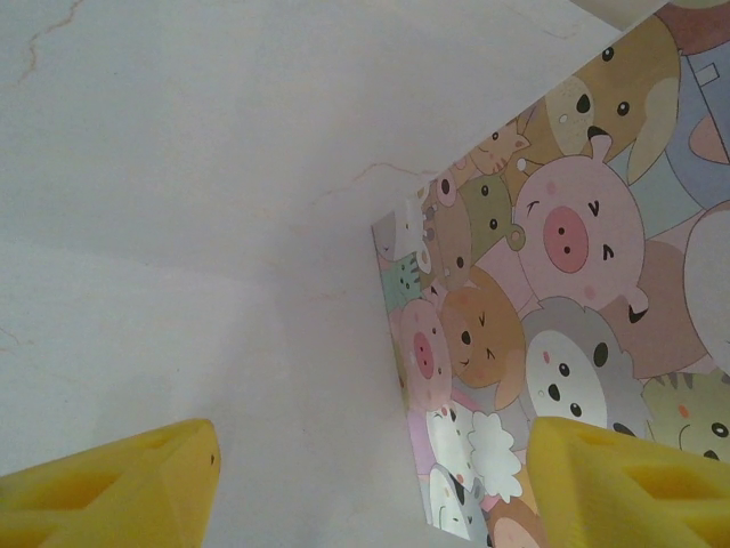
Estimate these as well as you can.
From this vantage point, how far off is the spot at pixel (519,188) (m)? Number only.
0.197

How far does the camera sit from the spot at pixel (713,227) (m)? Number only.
0.132

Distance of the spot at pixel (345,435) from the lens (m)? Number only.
0.285

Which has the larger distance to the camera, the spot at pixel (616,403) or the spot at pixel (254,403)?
spot at pixel (254,403)

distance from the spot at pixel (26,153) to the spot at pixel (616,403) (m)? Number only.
0.312

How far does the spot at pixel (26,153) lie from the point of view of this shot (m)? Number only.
0.244

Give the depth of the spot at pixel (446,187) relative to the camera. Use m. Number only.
0.245

